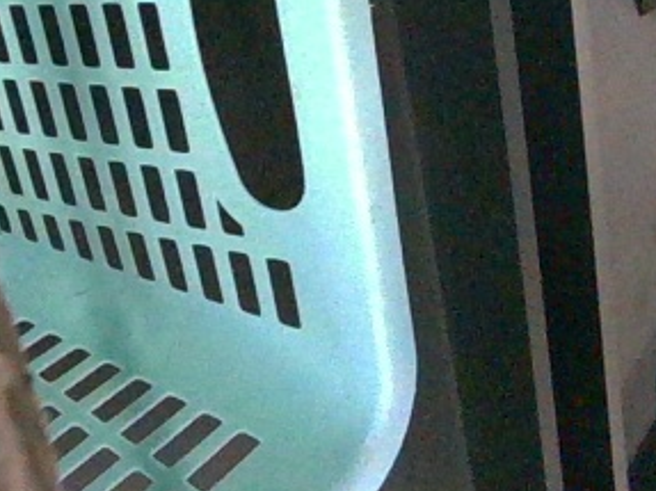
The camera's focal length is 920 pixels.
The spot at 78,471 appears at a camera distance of 12 inches.
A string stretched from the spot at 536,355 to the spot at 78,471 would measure 18 inches.
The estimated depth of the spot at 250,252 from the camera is 12 inches.
